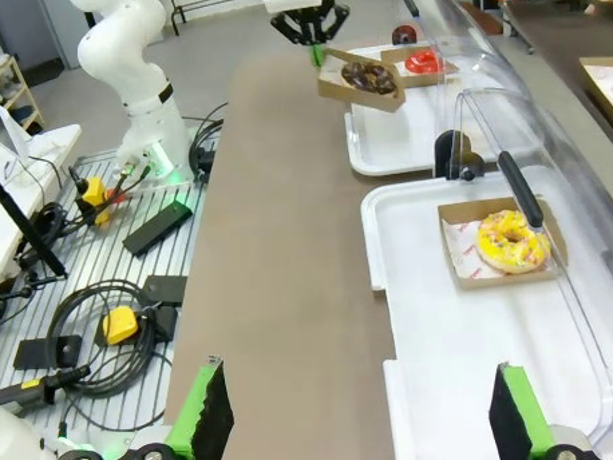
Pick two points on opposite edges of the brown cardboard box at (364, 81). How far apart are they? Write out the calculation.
Physical span ≈ 13.8 cm
Endpoints: (319, 70), (403, 91)
Span in the image = √((403 - 319)² + (91 - 70)²) = 87 px
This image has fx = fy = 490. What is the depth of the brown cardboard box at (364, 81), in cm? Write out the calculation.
Depth = focal length · physical span / span in the image = 490 · 13.8 / 87 = 77.7 cm
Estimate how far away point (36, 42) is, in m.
3.693
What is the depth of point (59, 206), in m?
0.999
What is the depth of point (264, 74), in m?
1.074
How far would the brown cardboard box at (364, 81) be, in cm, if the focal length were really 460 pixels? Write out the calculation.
Depth = focal length · physical span / span in the image = 460 · 13.8 / 87 = 73.0 cm
